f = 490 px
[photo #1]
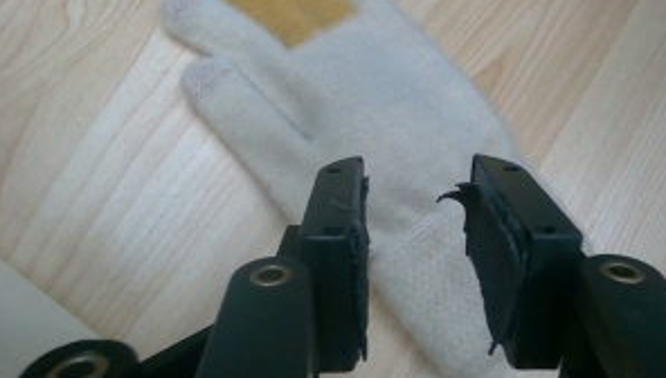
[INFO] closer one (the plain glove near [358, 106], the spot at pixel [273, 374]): spot at pixel [273, 374]
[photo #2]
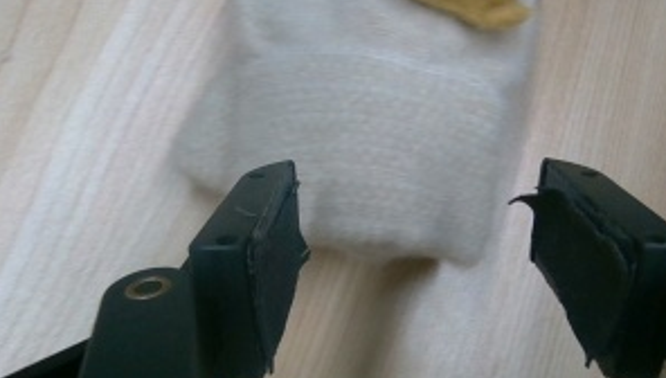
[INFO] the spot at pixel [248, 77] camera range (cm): 15.3
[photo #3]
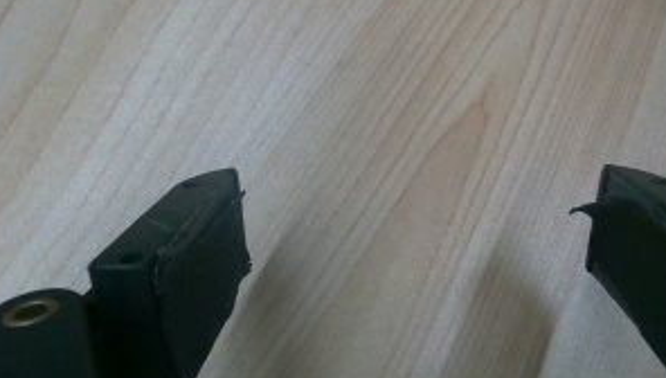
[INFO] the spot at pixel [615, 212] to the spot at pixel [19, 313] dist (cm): 9.7
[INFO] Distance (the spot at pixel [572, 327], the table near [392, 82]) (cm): 7.6
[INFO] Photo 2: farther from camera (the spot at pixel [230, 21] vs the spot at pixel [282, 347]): spot at pixel [230, 21]
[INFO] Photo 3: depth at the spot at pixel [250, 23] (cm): 13.8
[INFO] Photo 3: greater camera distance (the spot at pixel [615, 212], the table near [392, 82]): table near [392, 82]
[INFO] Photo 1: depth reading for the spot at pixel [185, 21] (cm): 21.0
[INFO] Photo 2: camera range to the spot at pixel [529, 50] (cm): 18.4
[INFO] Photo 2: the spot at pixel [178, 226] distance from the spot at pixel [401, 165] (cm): 7.0
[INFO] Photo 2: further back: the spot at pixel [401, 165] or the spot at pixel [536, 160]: spot at pixel [536, 160]
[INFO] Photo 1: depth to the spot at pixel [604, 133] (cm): 20.0
